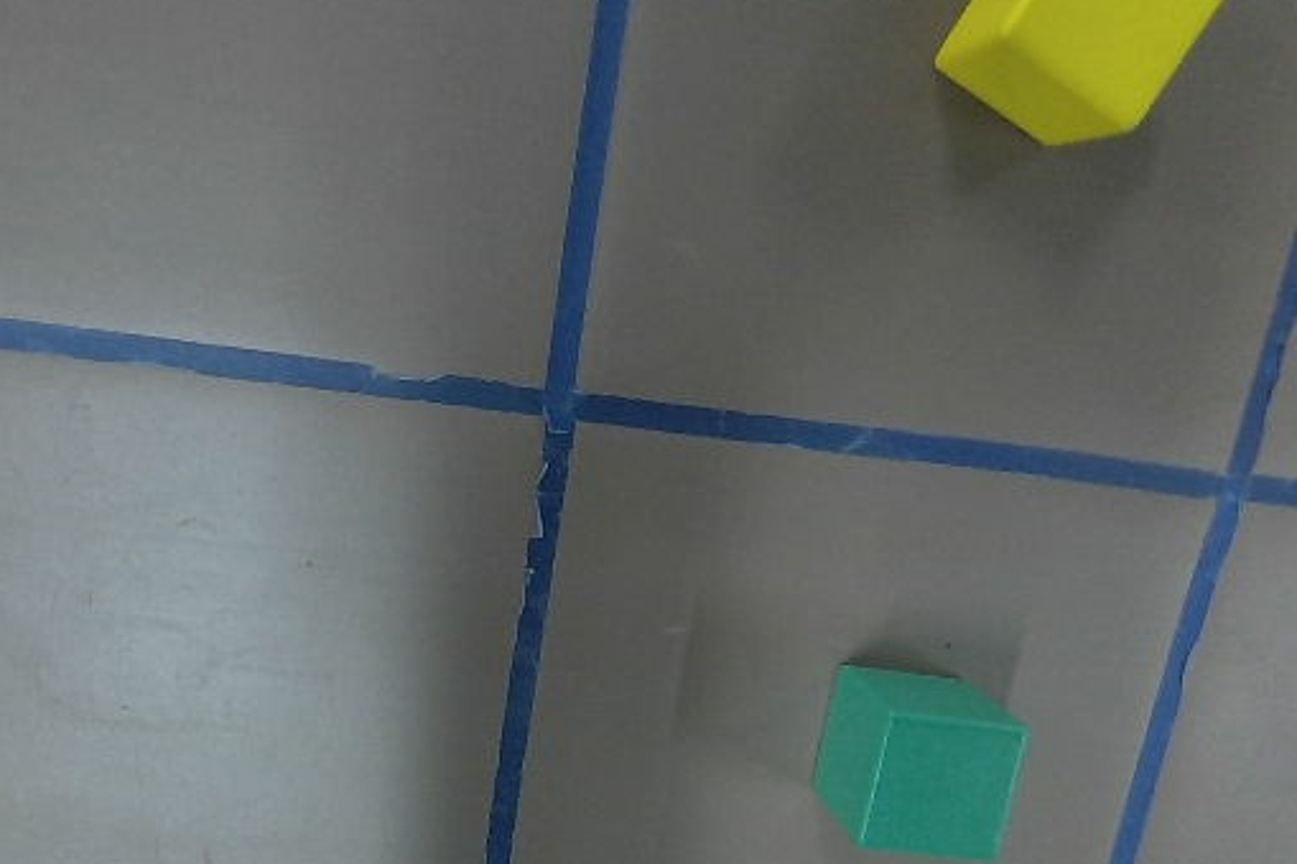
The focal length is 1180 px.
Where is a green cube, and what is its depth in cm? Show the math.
Position in the image: (916, 760)
Edges: (819, 748), (1021, 782)
Span in the image = √((1021 - 819)² + (782 - 748)²) = 205 px
Actual span ≈ 6.7 cm
Depth = focal length · actual span / span in the image = 1180 · 6.7 / 205 = 38.6 cm
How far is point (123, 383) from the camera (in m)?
0.388
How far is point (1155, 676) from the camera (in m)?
0.435
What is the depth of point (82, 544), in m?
0.402
